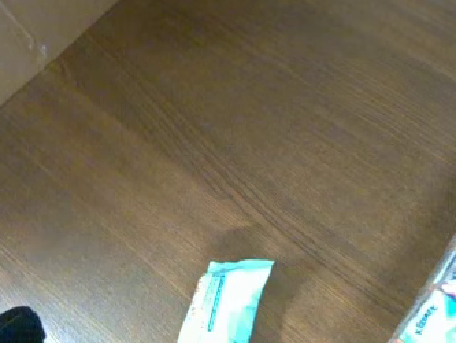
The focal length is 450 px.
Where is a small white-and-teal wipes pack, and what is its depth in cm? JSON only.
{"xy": [218, 323], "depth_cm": 38.8}
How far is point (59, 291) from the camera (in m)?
0.456
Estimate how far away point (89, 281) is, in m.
0.457
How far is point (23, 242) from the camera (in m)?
0.480
